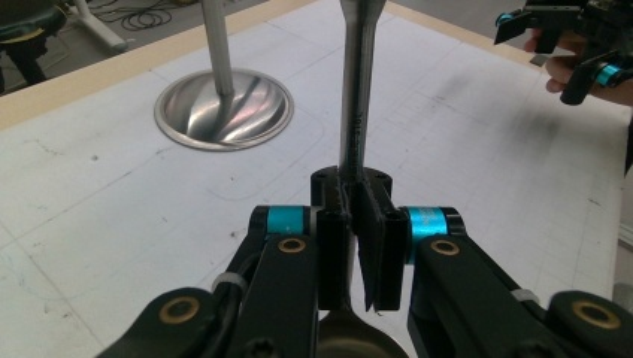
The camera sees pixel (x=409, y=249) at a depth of 79 mm.
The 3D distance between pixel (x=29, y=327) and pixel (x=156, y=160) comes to 150 mm.
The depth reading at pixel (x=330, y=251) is 80 mm.
